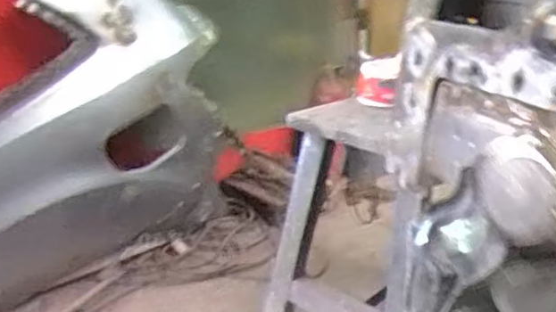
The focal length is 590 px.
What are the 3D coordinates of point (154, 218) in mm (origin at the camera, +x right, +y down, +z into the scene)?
(-342, 174, 1779)

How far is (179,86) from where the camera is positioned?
179.0cm

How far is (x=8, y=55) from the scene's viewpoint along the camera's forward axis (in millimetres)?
1609

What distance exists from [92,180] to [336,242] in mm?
766

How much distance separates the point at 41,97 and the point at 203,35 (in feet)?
1.745

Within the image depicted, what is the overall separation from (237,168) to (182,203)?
11.17 inches

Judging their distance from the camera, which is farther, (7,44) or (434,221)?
(7,44)

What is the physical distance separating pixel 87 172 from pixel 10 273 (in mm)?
291

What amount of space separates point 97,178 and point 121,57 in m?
0.339

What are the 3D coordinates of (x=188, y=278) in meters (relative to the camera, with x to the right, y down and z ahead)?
(-0.237, 0.333, 1.722)

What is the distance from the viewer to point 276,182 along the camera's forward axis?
2.041 metres

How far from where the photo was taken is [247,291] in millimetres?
1654

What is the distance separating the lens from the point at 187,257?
1.783m

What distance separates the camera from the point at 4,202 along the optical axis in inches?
60.70

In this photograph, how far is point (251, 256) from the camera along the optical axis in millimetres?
1807

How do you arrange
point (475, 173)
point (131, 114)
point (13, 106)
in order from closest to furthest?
point (475, 173) < point (13, 106) < point (131, 114)

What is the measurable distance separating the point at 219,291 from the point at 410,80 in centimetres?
123.5

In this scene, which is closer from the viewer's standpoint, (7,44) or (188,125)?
(7,44)

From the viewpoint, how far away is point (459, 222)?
0.408 m

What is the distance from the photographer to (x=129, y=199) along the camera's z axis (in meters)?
1.691

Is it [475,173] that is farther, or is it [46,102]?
[46,102]

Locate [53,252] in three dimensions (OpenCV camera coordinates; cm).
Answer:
(-55.3, 23.7, 161.2)

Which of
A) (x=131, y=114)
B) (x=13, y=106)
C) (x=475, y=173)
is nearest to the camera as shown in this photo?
(x=475, y=173)
